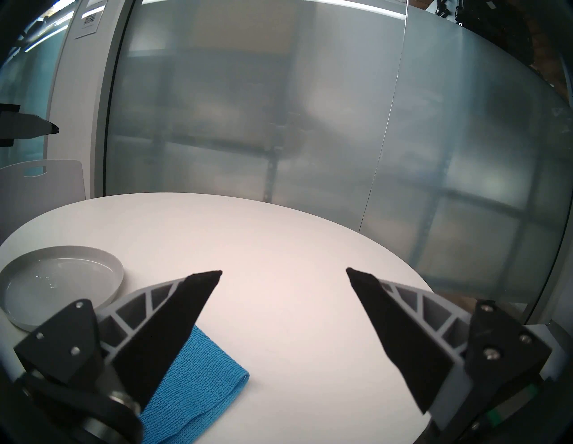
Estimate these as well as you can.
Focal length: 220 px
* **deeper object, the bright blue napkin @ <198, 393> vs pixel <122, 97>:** Pixel <122, 97>.
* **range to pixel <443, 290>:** 39.5 in.
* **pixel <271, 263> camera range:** 16.4 in.
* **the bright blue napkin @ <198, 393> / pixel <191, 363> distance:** 1.2 in.
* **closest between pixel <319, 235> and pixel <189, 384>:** Pixel <189, 384>.
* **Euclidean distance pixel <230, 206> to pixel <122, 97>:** 35.1 in.
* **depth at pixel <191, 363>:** 7.2 in.
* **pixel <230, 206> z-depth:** 29.9 in.
